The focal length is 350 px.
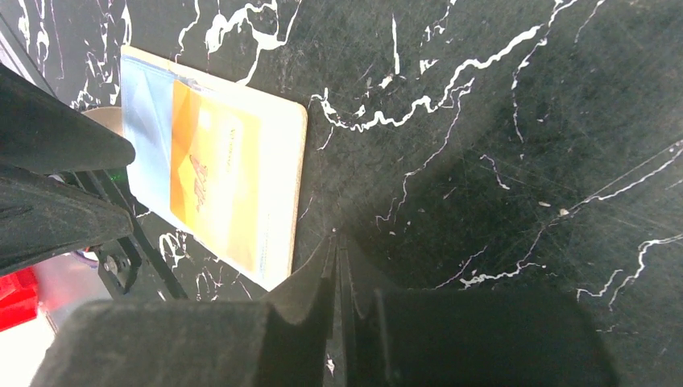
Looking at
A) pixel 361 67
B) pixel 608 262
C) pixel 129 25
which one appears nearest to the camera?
pixel 608 262

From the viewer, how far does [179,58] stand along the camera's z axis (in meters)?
0.189

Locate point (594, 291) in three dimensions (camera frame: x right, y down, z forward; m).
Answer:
(0.074, 0.028, 0.102)

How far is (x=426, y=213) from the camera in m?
0.127

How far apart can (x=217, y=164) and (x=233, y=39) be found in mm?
66

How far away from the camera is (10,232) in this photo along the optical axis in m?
0.129

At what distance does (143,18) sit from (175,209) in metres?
0.115

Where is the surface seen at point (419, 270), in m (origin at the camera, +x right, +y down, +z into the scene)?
(0.030, 0.029, 0.136)

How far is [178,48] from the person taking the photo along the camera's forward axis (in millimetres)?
187

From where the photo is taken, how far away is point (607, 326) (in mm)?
102

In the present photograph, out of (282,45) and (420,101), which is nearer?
(420,101)

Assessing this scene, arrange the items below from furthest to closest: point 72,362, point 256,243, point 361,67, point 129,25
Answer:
point 129,25
point 256,243
point 361,67
point 72,362

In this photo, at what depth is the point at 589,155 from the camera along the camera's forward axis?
0.306ft

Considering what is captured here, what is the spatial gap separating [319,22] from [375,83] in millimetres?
33

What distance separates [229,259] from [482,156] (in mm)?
156

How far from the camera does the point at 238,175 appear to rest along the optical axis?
0.182 meters

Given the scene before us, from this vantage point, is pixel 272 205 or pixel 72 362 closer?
pixel 72 362

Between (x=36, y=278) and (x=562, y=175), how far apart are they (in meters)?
0.816

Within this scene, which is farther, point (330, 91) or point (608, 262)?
point (330, 91)

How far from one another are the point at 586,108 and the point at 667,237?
3.9 centimetres

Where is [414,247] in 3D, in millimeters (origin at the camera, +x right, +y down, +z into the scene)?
(28, 20, 135)

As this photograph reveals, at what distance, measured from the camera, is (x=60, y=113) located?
6.85 inches

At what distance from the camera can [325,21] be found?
0.129 meters
